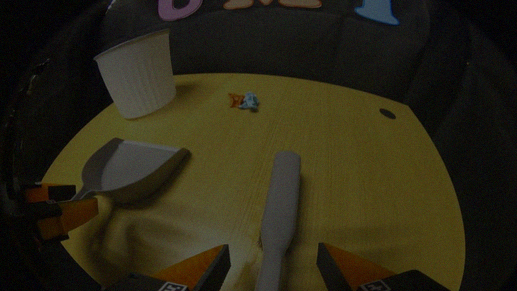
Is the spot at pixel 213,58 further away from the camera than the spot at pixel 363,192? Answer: yep
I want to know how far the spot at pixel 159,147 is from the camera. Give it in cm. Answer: approx. 30.8 cm
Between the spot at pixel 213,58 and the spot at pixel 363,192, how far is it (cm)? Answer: approx. 66.3 cm
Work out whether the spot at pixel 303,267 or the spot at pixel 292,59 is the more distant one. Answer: the spot at pixel 292,59
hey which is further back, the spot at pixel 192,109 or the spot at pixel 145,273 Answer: the spot at pixel 192,109
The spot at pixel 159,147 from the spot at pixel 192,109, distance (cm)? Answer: approx. 15.0 cm
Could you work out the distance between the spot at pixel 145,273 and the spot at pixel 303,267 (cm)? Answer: approx. 19.6 cm
